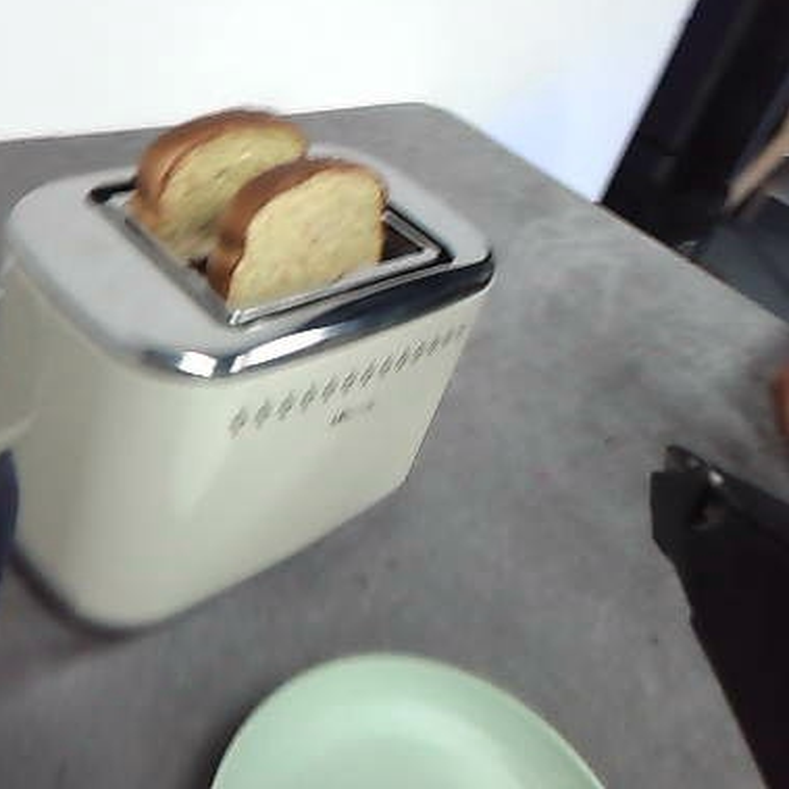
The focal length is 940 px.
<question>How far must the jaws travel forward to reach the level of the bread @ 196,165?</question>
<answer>About 332 millimetres along the axis.</answer>
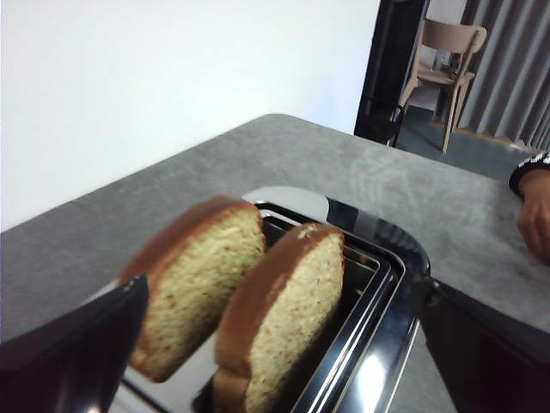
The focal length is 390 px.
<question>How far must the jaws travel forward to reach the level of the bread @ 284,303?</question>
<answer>About 41 millimetres along the axis.</answer>
